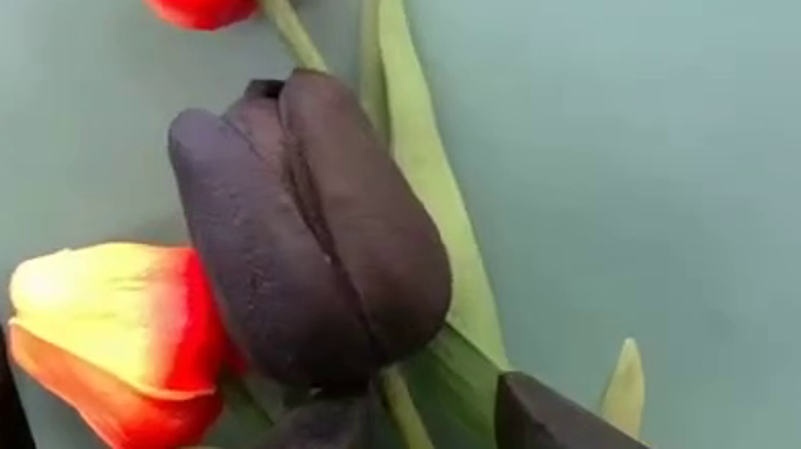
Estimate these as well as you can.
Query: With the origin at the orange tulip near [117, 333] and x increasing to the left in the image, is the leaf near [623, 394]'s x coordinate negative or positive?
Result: Negative
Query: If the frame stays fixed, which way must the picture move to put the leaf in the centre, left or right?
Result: Left
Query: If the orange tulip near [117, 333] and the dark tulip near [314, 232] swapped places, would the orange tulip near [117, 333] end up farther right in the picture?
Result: Yes
